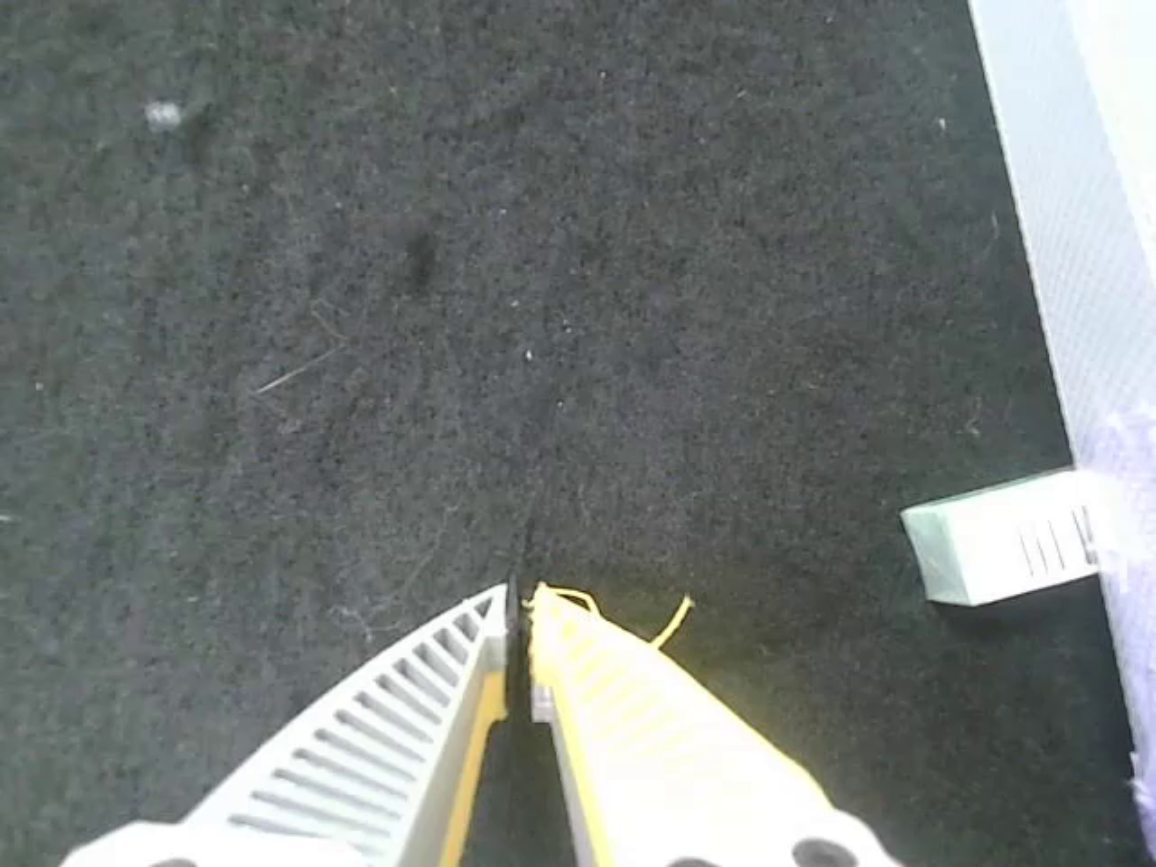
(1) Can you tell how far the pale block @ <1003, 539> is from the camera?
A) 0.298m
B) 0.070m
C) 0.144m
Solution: C
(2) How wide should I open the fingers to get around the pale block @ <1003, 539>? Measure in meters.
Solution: 0.019m.
